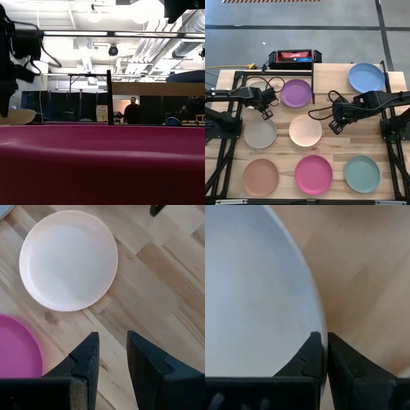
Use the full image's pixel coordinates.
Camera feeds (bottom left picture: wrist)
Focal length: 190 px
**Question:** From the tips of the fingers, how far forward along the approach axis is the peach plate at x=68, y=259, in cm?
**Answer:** 27.2 cm

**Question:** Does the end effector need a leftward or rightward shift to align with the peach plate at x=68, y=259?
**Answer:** left

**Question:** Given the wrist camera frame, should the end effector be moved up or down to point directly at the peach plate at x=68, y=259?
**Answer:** up

